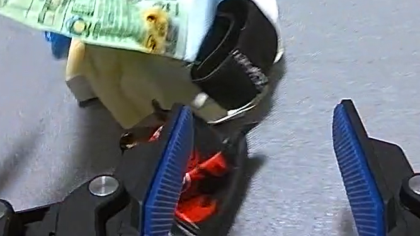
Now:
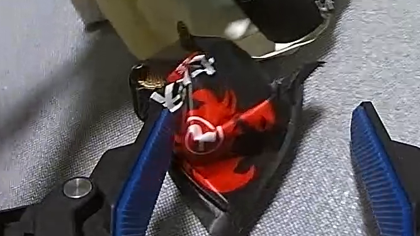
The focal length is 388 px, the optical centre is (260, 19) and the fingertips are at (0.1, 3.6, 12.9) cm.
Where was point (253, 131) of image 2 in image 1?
[211, 175]
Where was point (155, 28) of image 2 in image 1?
[137, 104]
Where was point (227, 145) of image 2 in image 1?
[193, 187]
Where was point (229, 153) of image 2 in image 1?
[196, 193]
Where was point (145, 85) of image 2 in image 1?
[132, 146]
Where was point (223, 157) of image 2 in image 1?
[192, 195]
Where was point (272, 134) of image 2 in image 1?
[225, 178]
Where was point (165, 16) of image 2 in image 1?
[143, 94]
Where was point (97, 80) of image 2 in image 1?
[92, 146]
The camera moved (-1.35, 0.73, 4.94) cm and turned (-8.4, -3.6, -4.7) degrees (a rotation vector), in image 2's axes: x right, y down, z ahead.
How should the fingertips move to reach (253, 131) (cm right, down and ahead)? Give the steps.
Same point in image 1: (211, 175)
Lens distortion: too large to triangulate
Depth by eye ≈ 11.9 cm
Right of the camera = (x − centre x) × depth ÷ focal length = (253 − 260) × 11.9 ÷ 388 = -0.2 cm
Down from the camera = (y − centre y) × depth ÷ focal length = (131 − 19) × 11.9 ÷ 388 = 3.4 cm
From the fingertips = (right, down, depth) − fingertips = (-0.2, 3.4, 11.9) − (0.1, 3.6, 12.9) = (-0.3, -0.2, -1.0) cm
If I closed now, would that point be between the fingertips? yes
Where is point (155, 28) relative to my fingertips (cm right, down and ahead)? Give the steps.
Same point in image 1: (137, 104)
Lens distortion: small
With the camera's turn undone = (137, 104) rotated by (8.4, 3.6, 4.7) degrees = (161, 36)
Shift in y = 36 − 28 = 8 px, too small to triangulate
Depth by eye ≈ 14.8 cm
Right of the camera = (x − centre x) × depth ÷ focal length = (155 − 260) × 14.8 ÷ 388 = -4.0 cm
Down from the camera = (y − centre y) × depth ÷ focal length = (28 − 19) × 14.8 ÷ 388 = 0.3 cm
From the fingertips = (right, down, depth) − fingertips = (-4.0, 0.3, 14.8) − (0.1, 3.6, 12.9) = (-4.1, -3.3, 1.9) cm
If I closed now, would that point be between the fingertips? no
